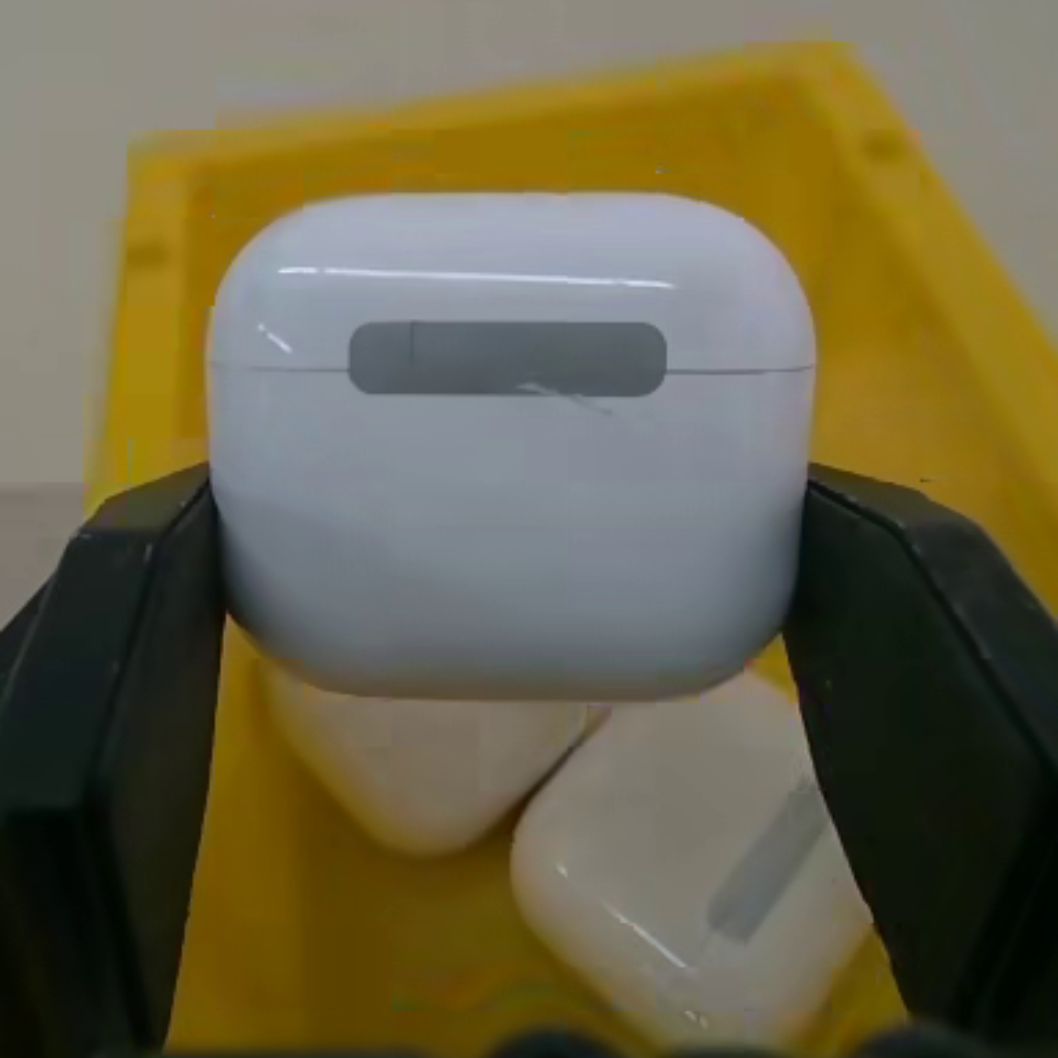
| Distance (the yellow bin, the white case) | 3 inches |
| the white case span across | 2 inches |
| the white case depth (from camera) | 3 inches |
